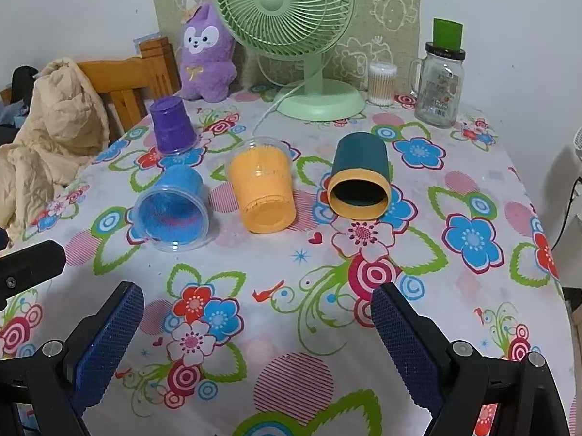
what's the real distance the blue cup at (174, 208) to the orange cup at (265, 189)
Roughly is fine.
Answer: 0.12 m
Given the flowered table at (288, 356) and the orange cup at (265, 189), return the one farther from the camera.
Answer: the orange cup
How wide is the purple cup at (171, 126) from the gripper's point of view? Roughly is fine.
Answer: 0.06 m
